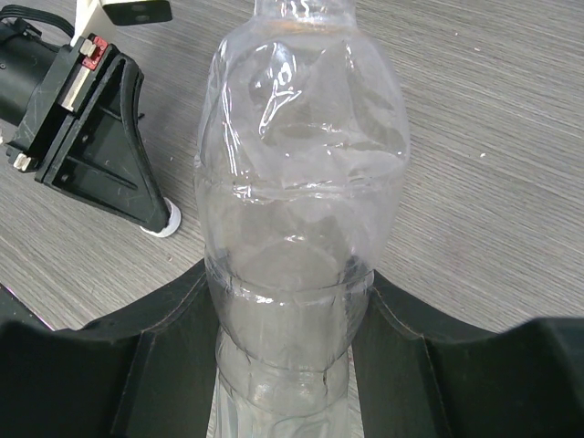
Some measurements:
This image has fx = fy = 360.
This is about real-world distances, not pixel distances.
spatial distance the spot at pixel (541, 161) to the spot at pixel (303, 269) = 21.4 cm
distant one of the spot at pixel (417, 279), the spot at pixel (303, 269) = The spot at pixel (417, 279)
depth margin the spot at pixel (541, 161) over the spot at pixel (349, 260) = 11.3 cm
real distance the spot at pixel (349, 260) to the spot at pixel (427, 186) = 15.1 cm
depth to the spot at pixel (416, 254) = 24.7 cm
